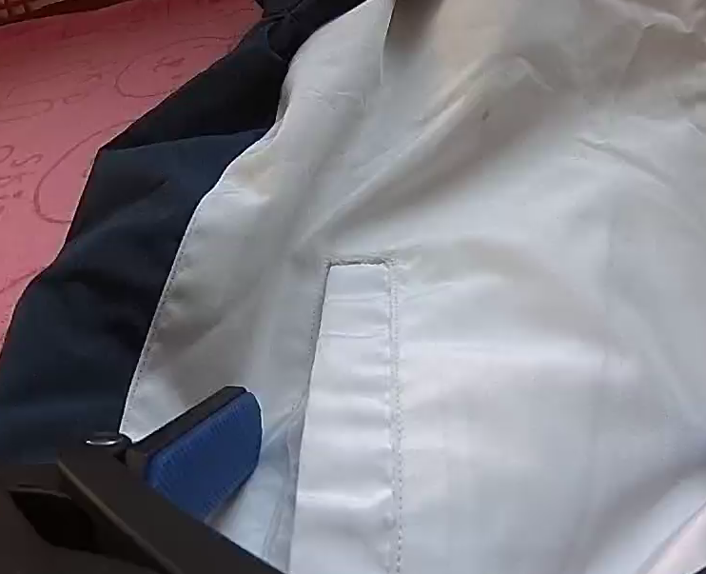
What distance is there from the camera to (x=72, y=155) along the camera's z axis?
28.3cm

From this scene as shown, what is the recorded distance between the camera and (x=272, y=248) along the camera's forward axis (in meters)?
0.155

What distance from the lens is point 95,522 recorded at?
0.085 metres

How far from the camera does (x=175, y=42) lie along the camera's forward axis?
0.369 metres

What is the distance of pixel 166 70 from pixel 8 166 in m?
0.096

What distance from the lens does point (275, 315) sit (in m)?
0.152

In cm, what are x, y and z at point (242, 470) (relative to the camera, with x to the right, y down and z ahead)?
(-2.2, 3.4, 13.0)

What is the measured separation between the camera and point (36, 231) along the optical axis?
241 mm

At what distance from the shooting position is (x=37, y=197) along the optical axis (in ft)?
0.850

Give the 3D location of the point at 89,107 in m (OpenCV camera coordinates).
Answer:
(-0.129, -0.082, 0.319)

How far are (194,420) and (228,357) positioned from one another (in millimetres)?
29

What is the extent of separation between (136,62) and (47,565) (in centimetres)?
32.9

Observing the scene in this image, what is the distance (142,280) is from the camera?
0.508 ft
